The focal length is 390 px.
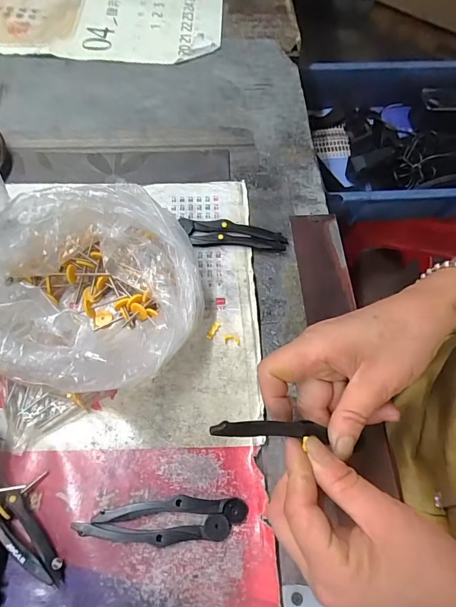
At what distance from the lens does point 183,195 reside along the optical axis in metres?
0.422

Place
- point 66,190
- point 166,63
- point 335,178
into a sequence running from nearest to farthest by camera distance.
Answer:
point 66,190
point 166,63
point 335,178

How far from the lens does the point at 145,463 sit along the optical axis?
0.974 ft

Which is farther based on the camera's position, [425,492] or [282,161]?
[282,161]

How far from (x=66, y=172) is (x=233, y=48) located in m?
0.286

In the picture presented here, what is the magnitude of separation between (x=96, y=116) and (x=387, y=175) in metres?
0.441

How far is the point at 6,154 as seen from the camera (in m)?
0.423

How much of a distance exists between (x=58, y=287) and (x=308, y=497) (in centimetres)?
27.8

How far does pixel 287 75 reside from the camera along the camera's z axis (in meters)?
0.527

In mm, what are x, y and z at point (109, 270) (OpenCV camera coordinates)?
(-109, -29, 354)

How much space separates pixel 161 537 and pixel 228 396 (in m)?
0.117

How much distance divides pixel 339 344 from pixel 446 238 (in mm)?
532

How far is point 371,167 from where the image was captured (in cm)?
64.1

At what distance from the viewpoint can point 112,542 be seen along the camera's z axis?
0.883 feet

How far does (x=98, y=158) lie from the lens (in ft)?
1.445

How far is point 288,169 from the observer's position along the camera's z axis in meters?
0.446

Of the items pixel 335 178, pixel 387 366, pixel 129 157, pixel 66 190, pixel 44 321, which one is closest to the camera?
pixel 387 366

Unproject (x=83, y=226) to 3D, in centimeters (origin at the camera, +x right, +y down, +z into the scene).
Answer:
(-12.8, -6.7, 34.3)

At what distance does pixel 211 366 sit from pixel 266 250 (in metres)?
0.132

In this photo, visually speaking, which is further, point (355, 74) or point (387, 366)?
point (355, 74)

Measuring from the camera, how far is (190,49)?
1.725ft

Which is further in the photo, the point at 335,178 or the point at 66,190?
the point at 335,178

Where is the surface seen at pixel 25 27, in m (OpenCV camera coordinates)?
(-0.267, -0.361, 0.524)
